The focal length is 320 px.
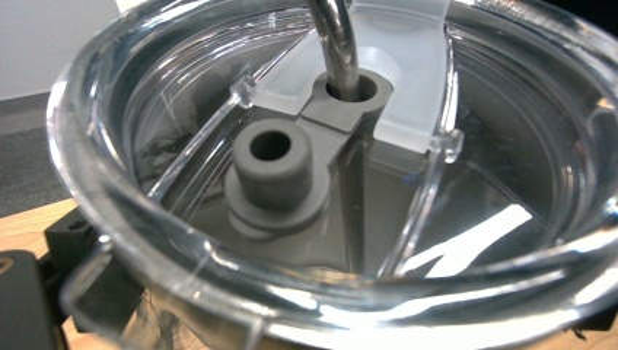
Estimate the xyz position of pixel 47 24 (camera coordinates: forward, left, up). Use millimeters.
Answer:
(1226, 1021, 590)

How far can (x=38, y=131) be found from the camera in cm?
130.8

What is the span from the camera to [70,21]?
1248mm

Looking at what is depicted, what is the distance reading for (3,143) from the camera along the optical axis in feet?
4.103

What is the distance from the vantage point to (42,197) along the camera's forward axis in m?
1.085

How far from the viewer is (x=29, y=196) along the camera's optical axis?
3.569 feet

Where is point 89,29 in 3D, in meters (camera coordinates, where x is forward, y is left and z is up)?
(1.294, 0.906, 0.600)

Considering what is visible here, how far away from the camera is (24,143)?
49.48 inches

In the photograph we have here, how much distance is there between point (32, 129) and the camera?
4.330ft

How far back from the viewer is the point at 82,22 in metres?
1.268

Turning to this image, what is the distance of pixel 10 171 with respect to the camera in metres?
1.157

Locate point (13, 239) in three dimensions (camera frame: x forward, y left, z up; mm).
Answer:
(318, 299, -65)
